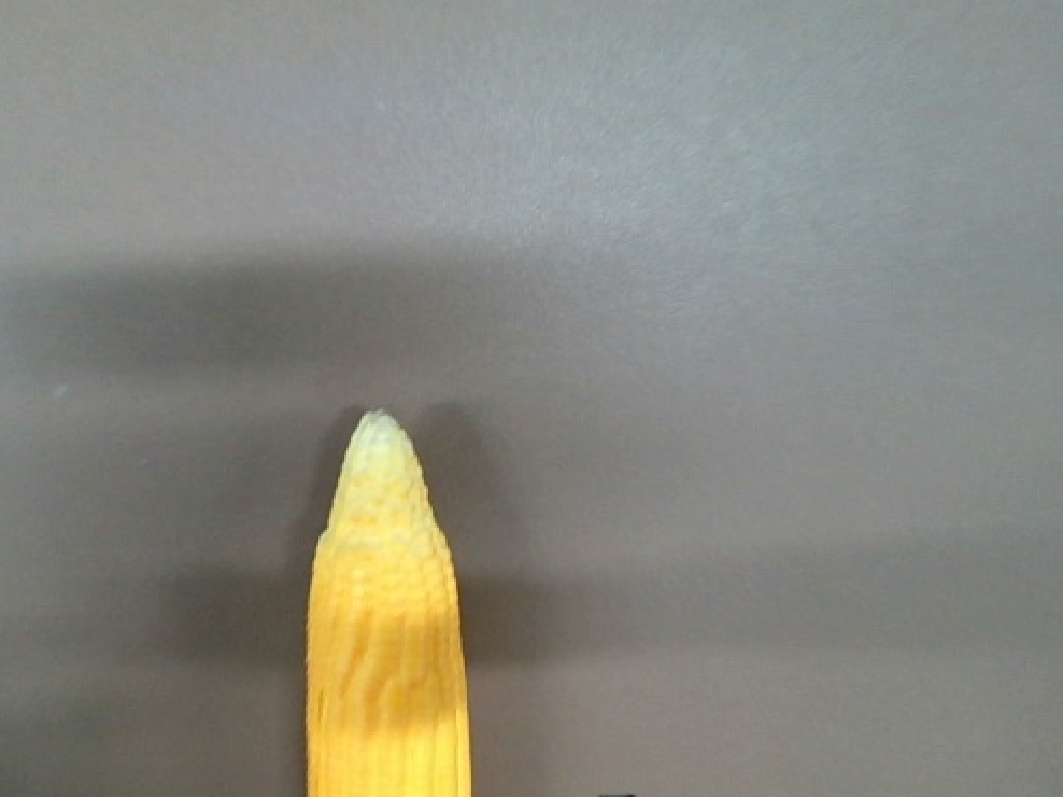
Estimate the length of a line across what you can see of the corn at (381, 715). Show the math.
Actual span ~ 4.5 cm
Opposite edges: (306, 717), (465, 713)
Span in the image = sqrt((465 - 306)**2 + (717 - 713)**2) = 159 px
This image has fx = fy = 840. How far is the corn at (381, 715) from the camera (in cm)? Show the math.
Depth = focal length * actual span / span in the image = 840 * 4.5 / 159 = 23.8 cm
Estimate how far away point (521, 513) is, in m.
0.246
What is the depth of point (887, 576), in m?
0.243
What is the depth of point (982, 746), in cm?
25.7
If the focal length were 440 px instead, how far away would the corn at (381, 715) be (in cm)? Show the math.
Depth = focal length * actual span / span in the image = 440 * 4.5 / 159 = 12.5 cm
